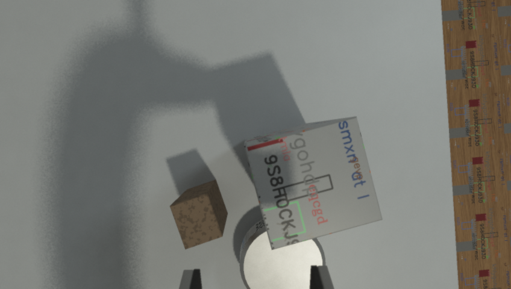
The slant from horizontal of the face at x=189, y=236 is 0°.
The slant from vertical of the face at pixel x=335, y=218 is 90°.
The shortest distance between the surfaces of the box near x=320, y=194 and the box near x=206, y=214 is 39 millimetres.
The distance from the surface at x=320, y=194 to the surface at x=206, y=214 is 115 millimetres.
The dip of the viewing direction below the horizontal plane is 87°.
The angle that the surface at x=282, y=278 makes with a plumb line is 90°.
